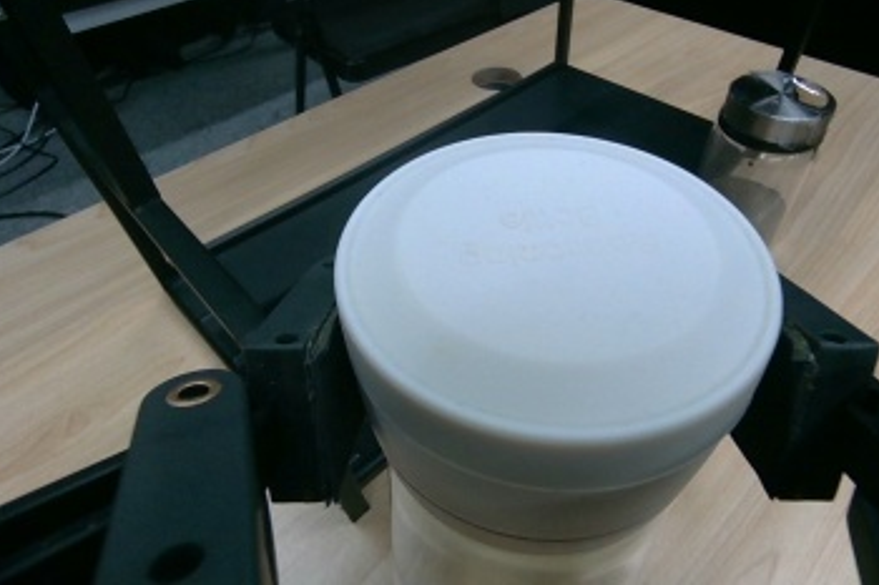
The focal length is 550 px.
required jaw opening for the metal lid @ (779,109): 0.057 m
